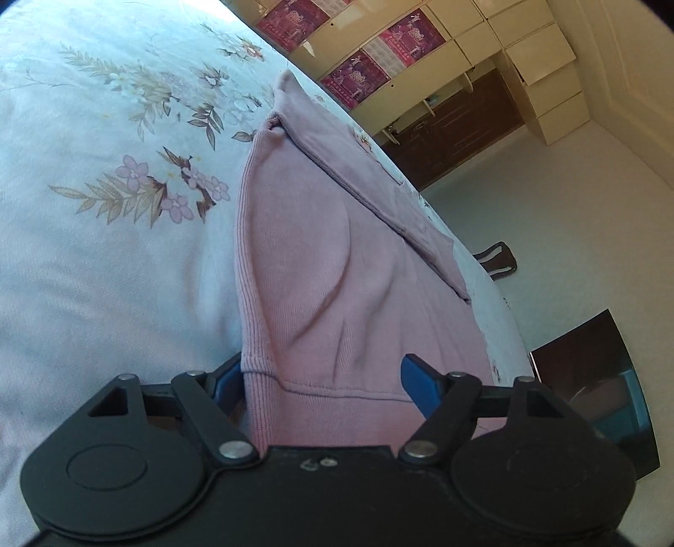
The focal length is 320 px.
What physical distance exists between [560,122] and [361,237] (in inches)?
143.02

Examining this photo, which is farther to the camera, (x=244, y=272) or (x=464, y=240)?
(x=464, y=240)

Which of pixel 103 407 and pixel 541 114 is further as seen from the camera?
pixel 541 114

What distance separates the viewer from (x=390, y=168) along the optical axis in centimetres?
64.7

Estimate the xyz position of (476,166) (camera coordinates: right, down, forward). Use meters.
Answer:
(1.738, -1.426, 3.253)

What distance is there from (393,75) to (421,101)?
0.396m

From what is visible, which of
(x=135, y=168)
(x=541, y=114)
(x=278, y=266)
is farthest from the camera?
(x=541, y=114)

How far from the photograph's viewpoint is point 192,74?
23.1 centimetres

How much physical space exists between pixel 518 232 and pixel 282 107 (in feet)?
9.558

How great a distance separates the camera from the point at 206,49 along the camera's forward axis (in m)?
0.279

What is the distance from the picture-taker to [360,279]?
0.885ft

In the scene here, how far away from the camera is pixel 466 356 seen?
40.5 centimetres

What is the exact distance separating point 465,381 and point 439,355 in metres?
0.246

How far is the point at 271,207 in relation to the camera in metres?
0.224

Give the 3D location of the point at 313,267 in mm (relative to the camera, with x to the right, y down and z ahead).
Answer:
(-12, -13, 225)

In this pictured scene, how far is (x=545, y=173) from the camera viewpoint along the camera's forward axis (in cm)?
252.5

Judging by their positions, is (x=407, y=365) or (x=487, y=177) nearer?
(x=407, y=365)

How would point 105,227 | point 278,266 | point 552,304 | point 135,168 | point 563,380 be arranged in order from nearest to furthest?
point 105,227, point 135,168, point 278,266, point 563,380, point 552,304

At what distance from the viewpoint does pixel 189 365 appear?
0.120 metres

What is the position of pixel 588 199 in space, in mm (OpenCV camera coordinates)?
(2401, -806, 2095)

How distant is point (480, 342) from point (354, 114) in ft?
8.387

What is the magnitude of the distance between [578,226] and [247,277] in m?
3.032

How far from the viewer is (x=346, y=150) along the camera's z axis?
427 mm
